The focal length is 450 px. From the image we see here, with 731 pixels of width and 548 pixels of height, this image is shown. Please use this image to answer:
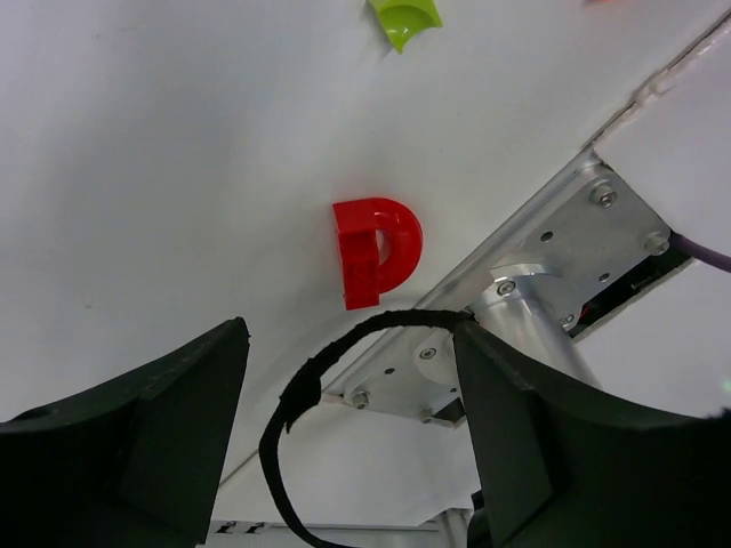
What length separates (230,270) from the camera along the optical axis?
20.1cm

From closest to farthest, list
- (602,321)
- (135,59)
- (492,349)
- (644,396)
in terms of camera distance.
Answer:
(492,349) < (135,59) < (602,321) < (644,396)

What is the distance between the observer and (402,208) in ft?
0.631

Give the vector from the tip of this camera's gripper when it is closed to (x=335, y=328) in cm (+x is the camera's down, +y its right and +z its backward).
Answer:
(1.1, -1.2, -9.6)

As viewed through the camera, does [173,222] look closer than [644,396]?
Yes

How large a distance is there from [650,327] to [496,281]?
0.153 metres

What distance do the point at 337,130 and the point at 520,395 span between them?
0.117m

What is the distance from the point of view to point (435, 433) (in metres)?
0.350

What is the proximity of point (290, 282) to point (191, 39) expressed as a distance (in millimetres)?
111

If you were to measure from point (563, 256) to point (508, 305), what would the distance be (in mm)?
36

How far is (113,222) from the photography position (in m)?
0.172

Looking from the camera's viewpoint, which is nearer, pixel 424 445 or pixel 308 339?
pixel 308 339

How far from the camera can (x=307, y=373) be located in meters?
0.225

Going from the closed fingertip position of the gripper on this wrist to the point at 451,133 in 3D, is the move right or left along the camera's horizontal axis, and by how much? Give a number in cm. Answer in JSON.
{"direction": "right", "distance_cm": 3.9}

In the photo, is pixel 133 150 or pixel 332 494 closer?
pixel 133 150

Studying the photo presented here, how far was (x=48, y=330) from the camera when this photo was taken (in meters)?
0.203

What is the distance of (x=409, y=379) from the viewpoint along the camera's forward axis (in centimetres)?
26.3

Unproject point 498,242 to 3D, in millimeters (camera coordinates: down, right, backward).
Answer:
(-16, 64, -221)

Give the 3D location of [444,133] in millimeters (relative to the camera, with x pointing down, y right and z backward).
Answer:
(-55, 29, -175)

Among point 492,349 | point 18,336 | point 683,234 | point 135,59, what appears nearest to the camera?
point 492,349

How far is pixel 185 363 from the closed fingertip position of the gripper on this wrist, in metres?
0.059

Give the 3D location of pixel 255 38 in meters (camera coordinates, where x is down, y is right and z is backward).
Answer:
(-0.073, -0.036, -0.138)

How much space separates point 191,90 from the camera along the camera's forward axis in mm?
145

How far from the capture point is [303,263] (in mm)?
207

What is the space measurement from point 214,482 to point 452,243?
147mm

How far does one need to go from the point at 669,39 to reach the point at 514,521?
0.584ft

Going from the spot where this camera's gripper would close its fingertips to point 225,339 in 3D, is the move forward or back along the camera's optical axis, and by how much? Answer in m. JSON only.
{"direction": "back", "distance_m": 0.022}
